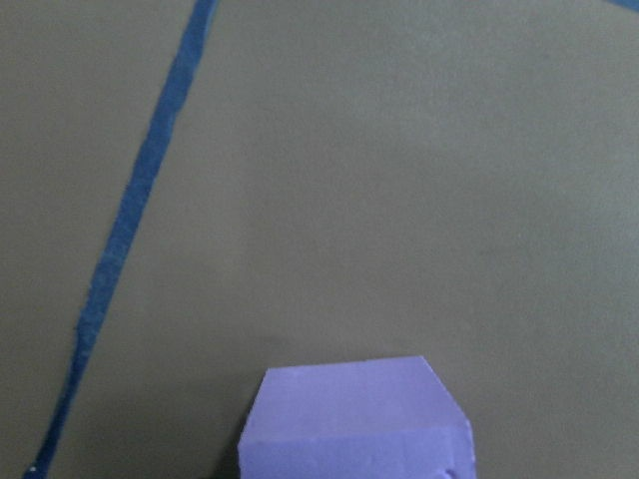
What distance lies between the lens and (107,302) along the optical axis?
0.583ft

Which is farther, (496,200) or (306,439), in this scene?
(496,200)

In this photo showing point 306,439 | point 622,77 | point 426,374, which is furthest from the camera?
point 622,77

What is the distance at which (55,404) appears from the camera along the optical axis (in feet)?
0.588

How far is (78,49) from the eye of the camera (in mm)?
174

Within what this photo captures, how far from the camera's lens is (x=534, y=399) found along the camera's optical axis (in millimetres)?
179

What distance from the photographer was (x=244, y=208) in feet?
0.578

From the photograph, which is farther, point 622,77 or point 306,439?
point 622,77

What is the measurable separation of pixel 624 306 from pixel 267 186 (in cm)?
14.5

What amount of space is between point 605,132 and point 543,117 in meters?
0.024

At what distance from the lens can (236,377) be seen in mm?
178

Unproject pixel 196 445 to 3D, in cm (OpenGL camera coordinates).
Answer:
(-4.8, -8.1, -17.9)

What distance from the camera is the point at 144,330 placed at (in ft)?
0.584

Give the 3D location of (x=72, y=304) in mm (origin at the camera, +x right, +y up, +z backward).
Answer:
(-96, -26, -178)

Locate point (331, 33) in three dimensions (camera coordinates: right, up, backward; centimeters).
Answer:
(0.4, 7.7, -17.3)

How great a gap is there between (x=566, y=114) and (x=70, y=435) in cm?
22.7

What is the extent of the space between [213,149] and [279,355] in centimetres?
8.3

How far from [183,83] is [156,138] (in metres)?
0.023

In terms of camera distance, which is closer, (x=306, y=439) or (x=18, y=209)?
(x=306, y=439)

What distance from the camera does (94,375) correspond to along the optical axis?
17.9cm

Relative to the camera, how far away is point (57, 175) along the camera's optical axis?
17.6 cm

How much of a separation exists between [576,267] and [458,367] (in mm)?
59

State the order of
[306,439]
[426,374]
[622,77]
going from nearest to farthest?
[306,439] < [426,374] < [622,77]
